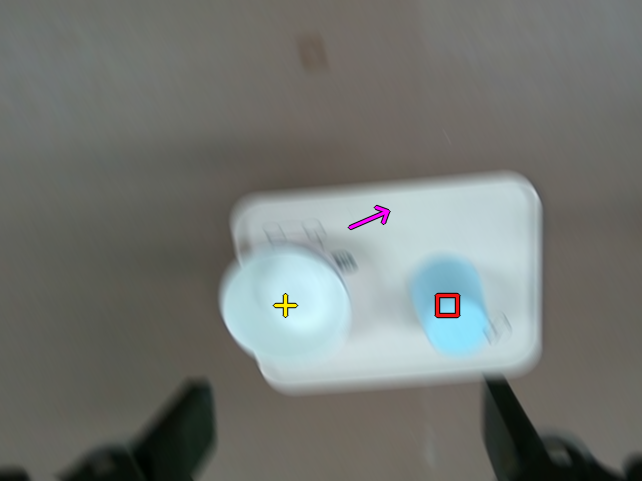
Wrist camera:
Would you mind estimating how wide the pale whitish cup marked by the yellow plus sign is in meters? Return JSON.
{"result_m": 0.119}
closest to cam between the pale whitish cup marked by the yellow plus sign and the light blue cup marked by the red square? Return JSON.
{"result": "light blue cup"}
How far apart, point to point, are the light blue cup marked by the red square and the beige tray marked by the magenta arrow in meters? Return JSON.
{"result_m": 0.115}
